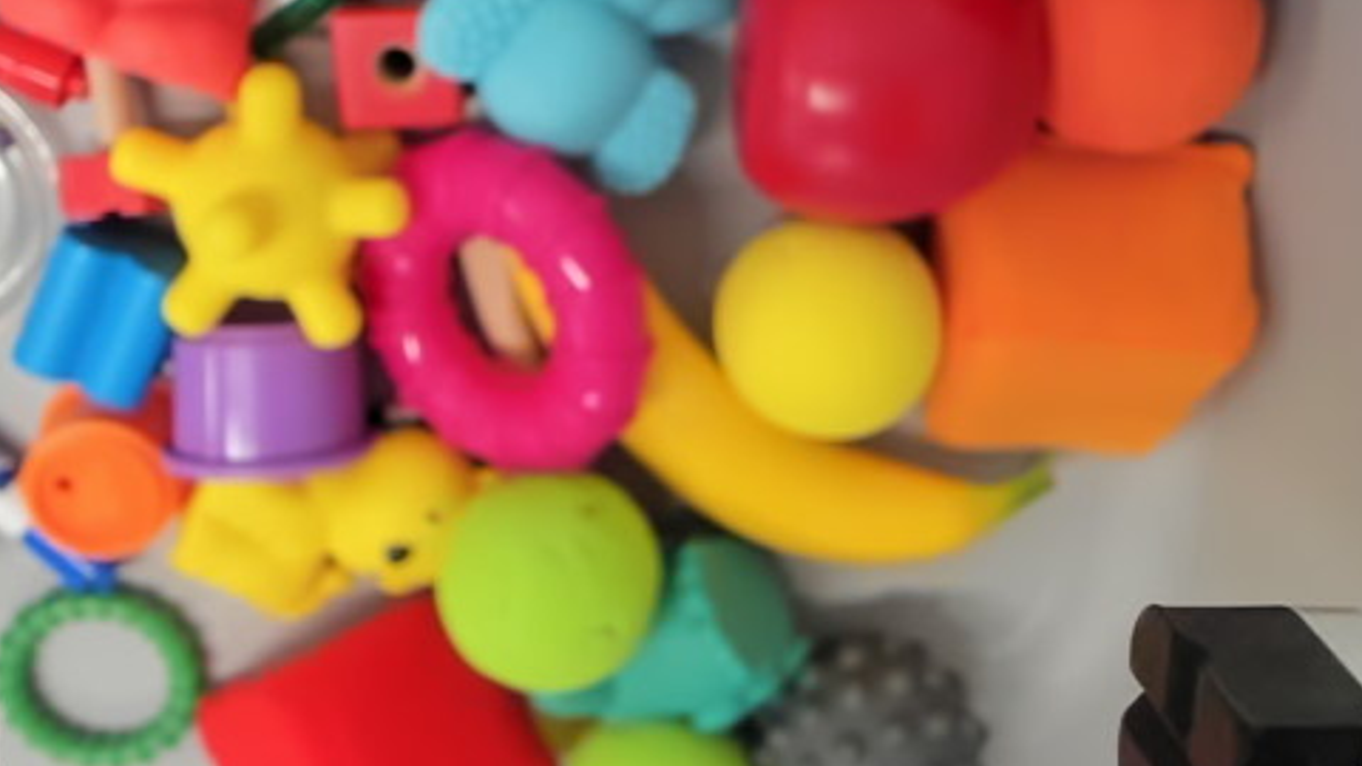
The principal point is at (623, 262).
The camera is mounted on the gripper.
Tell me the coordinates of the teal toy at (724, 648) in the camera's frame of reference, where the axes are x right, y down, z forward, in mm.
[28, 104, 388]
